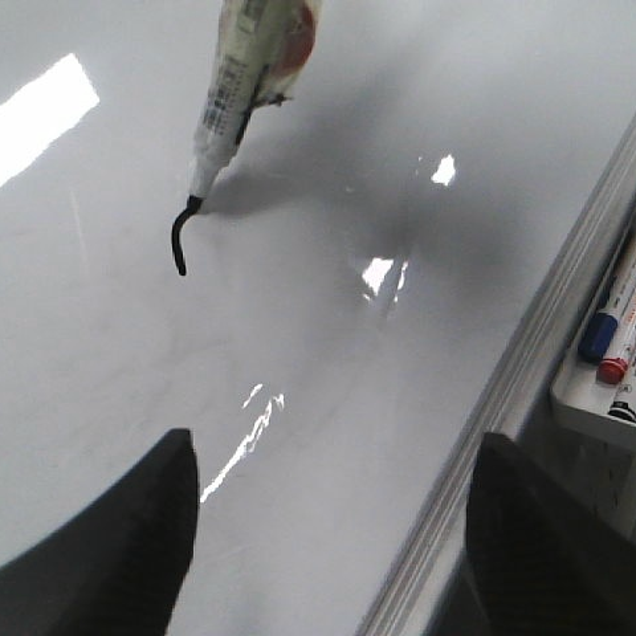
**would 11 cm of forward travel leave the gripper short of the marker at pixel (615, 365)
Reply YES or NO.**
YES.

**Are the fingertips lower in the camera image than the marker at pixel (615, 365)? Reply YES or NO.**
YES.

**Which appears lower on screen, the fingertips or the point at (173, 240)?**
The fingertips.

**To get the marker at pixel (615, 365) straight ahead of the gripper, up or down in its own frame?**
Down.

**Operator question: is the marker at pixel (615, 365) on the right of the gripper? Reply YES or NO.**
YES.

